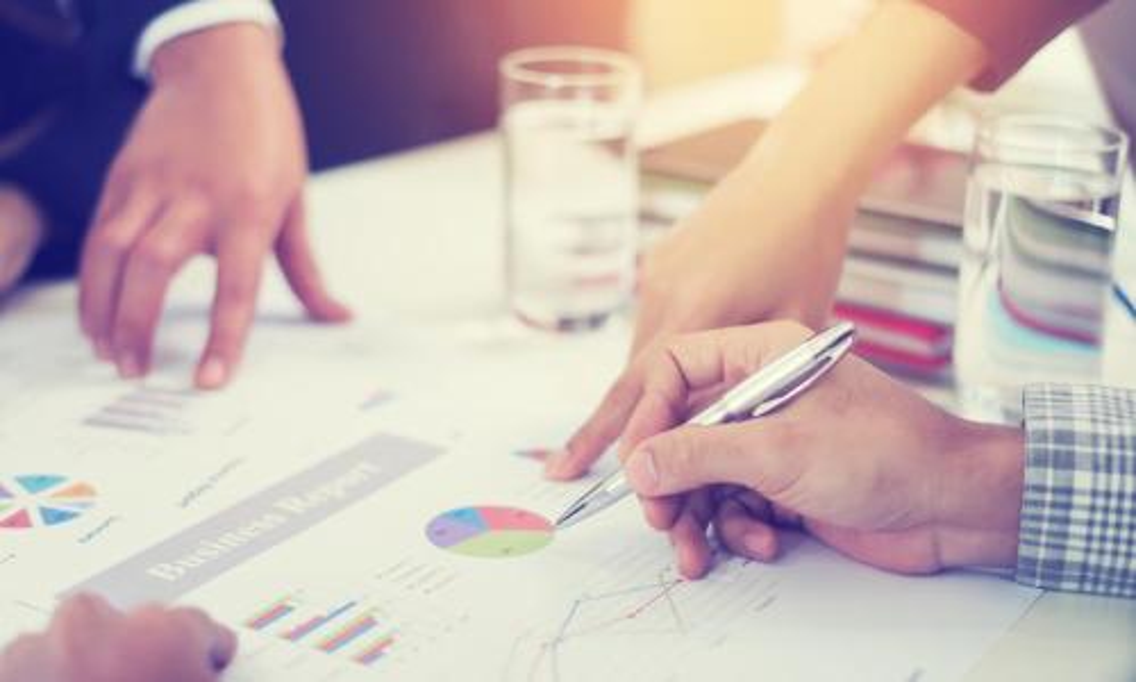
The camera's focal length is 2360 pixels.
farther target (the drinking glass at x=569, y=185, the silver pen at x=739, y=405): the drinking glass
camera range to the pen clip: 31.4 in
sensor-to-second glass of water at x=1034, y=258 distance: 36.9 in
the spot at pixel x=76, y=205 z-depth: 43.9 in
